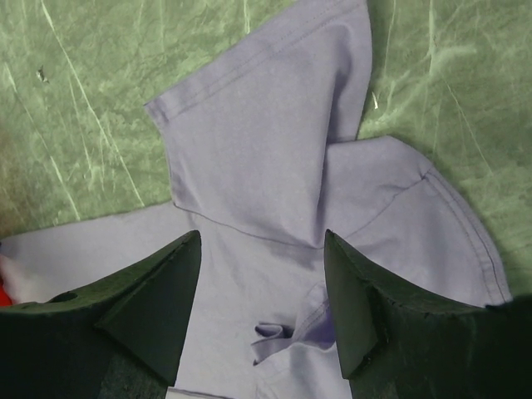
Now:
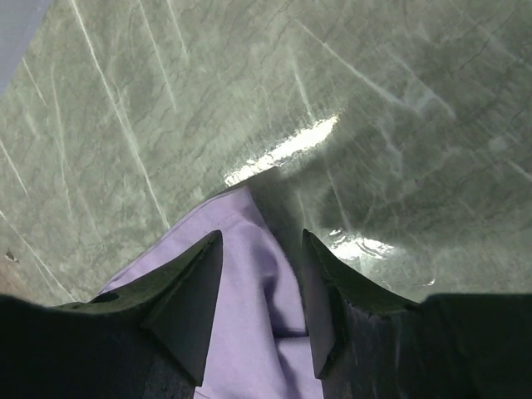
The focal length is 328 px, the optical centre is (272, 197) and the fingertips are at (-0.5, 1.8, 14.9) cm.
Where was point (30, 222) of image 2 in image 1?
[83, 32]
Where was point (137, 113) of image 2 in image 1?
out of view
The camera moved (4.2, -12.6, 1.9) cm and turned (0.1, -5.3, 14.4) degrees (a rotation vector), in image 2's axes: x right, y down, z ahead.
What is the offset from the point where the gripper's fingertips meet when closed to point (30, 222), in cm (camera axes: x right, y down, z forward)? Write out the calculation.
In image 1: (83, 32)
Lens distortion: small
Corrected for the turn = (83, 32) rotated by (-0.1, 5.3, -14.4) degrees = (89, 87)
Shift in y = 87 - 222 = -135 px
Pixels from centre = 87 - 197 = -110 px
Depth = (focal length · move down - pixels from centre · move ahead) / shift = (328 · (-12.6) - (-110) · 1.9) / (-135) = (-4132.8 - (-209)) / (-135) = -3923.8 / (-135) = 29.1 cm
Right of the camera ≈ -21.9 cm
Down from the camera ≈ 2.2 cm
Offset = (right, down, depth) - fingertips = (-21.9, 2.2, 29.1) - (-0.5, 1.8, 14.9) = (-21.4, 0.4, 14.2) cm
Between the fingers? no
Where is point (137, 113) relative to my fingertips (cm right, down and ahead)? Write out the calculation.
In image 1: out of view, so can't triangulate
Estimated depth ≈ 17.9 cm
Right of the camera = (x - centre x) · depth / focal length = (137 - 272) · 17.9 / 328 = -7.4 cm
Down from the camera = (y - centre y) · depth / focal length = (113 - 197) · 17.9 / 328 = -4.6 cm
Offset = (right, down, depth) - fingertips = (-7.4, -4.6, 17.9) - (-0.5, 1.8, 14.9) = (-6.9, -6.4, 3.0) cm
Between the fingers? no
